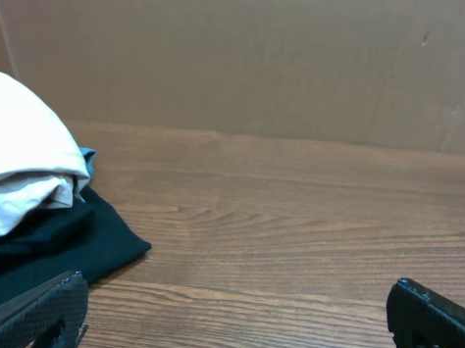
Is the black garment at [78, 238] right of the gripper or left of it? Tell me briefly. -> Left, that's it.
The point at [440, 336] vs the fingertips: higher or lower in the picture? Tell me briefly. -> In the picture, the point at [440, 336] appears lower than the fingertips.
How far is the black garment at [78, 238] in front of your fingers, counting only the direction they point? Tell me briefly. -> Close to 6.5 in.
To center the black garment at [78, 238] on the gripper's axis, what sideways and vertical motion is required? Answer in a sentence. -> It's 5.8 in to the left and 4.2 in down.
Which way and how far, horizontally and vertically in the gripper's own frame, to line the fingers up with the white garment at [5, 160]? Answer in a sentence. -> Aligning the claw with the white garment at [5, 160] in the gripper frame takes 7.1 in to the left and 0.9 in down.
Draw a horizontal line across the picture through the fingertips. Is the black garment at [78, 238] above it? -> Yes.
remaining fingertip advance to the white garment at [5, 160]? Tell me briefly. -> Estimated 6.0 in.
